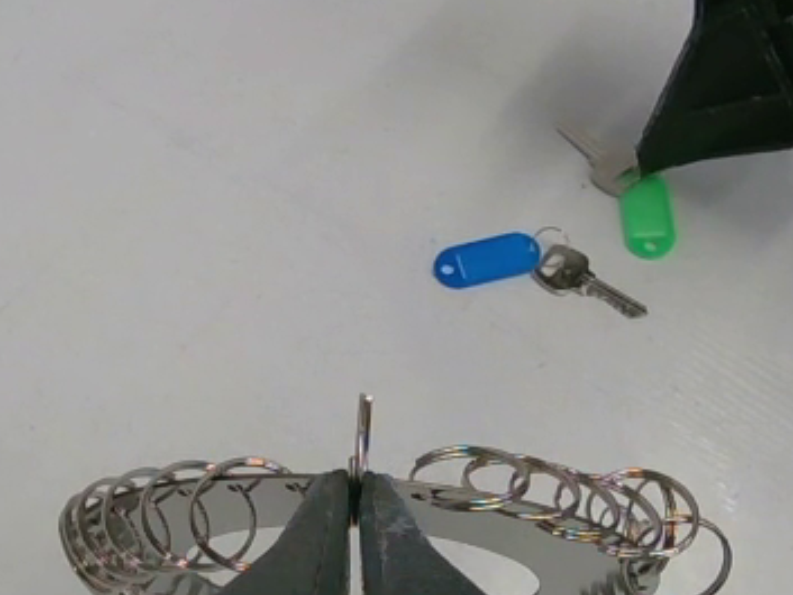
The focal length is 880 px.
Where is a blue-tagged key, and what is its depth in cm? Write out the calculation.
Pixel: (490, 259)
Edge pixels: (434, 272), (539, 249)
Size in the image = sqrt((539 - 434)**2 + (272 - 249)**2) = 107 px
Actual size ~ 4.9 cm
Depth = focal length * actual size / size in the image = 880 * 4.9 / 107 = 40.3 cm
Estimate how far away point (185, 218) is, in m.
0.425
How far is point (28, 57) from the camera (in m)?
0.481
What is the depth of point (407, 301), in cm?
39.6
